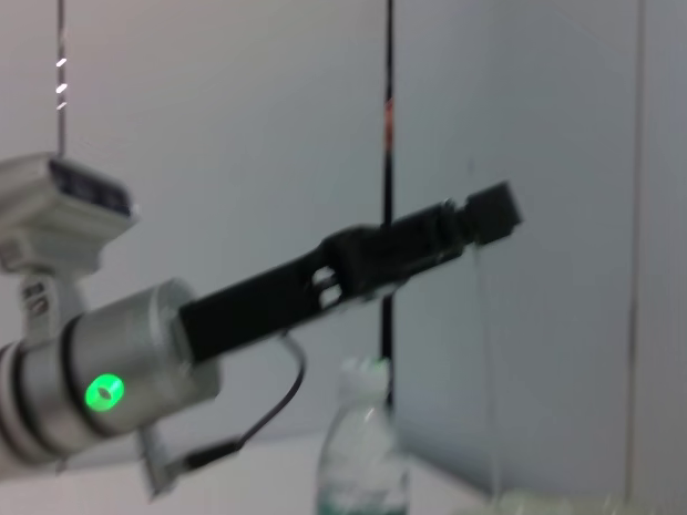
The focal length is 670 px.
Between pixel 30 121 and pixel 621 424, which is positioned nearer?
pixel 621 424

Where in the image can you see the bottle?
(368, 456)

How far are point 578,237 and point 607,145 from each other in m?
0.085

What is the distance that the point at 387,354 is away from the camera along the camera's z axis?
3.076ft

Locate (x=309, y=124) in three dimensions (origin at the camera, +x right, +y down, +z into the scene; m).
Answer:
(-0.044, -0.173, 0.872)

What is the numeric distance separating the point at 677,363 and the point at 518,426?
210mm

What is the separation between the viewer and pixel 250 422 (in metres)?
0.857

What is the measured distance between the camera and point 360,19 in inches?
35.19

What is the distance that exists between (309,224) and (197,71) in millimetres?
232

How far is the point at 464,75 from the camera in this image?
2.518 feet

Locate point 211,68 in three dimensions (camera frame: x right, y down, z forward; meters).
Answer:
(-0.158, -0.227, 0.810)

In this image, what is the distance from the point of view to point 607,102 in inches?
22.87

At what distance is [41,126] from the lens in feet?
2.390

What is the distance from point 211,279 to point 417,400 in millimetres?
306

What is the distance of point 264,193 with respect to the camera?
849mm

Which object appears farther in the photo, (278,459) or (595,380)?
(278,459)

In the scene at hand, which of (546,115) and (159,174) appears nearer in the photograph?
(546,115)

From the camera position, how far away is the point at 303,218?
2.873ft
